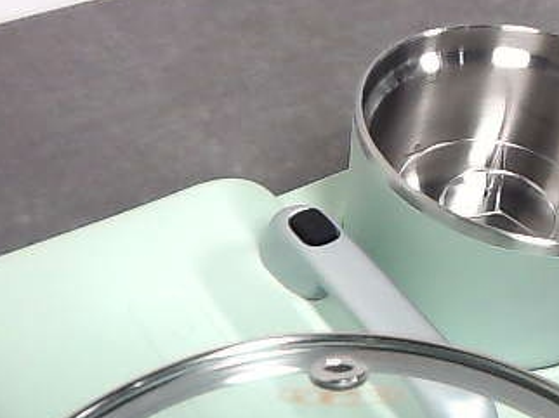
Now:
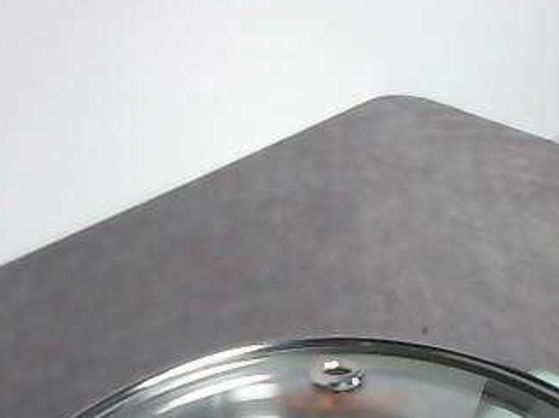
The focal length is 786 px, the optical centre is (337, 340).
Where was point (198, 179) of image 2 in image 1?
out of view
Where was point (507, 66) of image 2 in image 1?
out of view
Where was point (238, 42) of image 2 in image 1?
out of view
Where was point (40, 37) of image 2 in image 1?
out of view
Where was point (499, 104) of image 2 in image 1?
out of view
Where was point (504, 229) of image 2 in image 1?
out of view
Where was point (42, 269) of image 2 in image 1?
out of view
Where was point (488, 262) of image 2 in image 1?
out of view
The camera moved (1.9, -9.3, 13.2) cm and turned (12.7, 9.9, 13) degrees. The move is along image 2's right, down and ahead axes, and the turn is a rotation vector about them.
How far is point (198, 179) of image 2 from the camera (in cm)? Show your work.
Same point in image 1: out of view, so can't triangulate
Depth: about 73.8 cm
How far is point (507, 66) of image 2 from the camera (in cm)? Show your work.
Same point in image 1: out of view, so can't triangulate
Depth: about 116.3 cm
